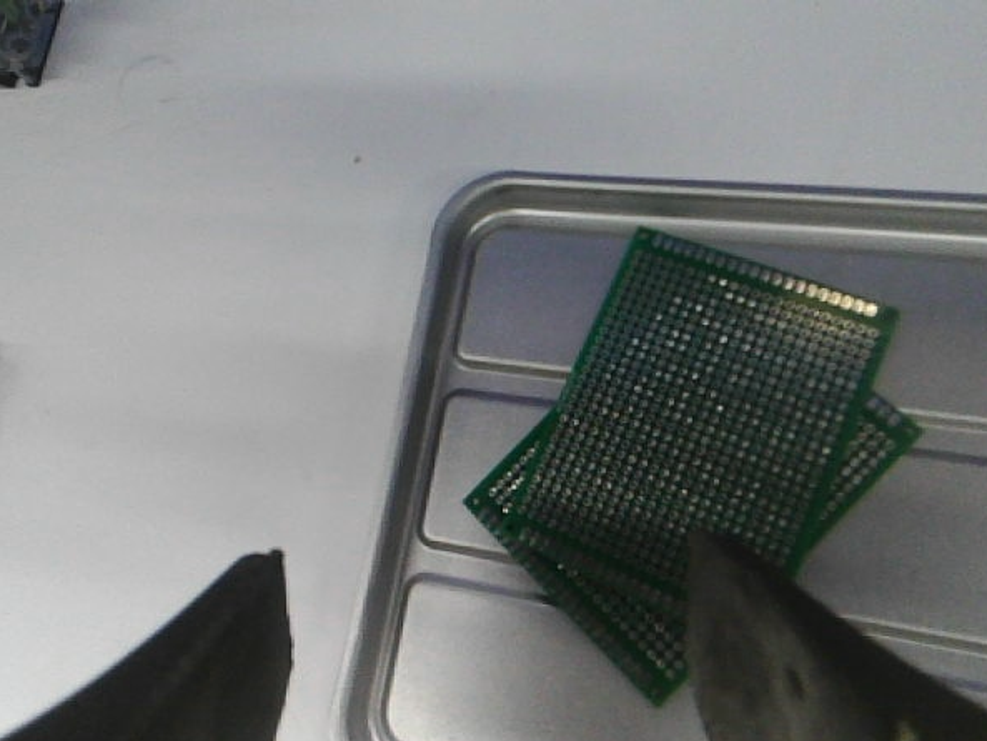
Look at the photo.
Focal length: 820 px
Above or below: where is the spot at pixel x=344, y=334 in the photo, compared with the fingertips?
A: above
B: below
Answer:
A
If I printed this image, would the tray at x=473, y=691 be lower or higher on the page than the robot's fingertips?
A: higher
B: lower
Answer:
B
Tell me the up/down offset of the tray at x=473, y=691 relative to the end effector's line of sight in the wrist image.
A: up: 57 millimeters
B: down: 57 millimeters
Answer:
B
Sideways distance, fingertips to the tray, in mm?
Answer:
Left: 3 millimeters
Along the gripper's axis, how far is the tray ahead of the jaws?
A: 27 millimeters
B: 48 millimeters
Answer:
B
